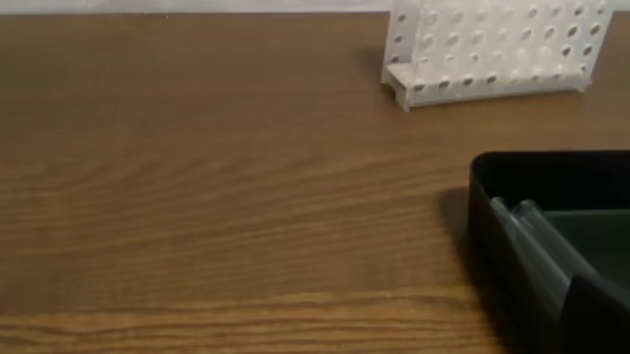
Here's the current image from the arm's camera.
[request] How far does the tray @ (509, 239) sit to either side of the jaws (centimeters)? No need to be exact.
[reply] 12 centimeters right.
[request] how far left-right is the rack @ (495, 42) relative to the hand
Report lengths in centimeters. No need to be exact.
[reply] 17 centimeters right.
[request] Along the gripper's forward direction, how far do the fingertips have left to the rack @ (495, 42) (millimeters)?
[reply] Approx. 364 millimeters.
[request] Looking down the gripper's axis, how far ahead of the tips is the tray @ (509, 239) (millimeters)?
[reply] Approx. 165 millimeters.
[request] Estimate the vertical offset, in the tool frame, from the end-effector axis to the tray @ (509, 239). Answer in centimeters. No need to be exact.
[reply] 12 centimeters down.
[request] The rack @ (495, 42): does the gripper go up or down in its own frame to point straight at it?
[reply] Down.
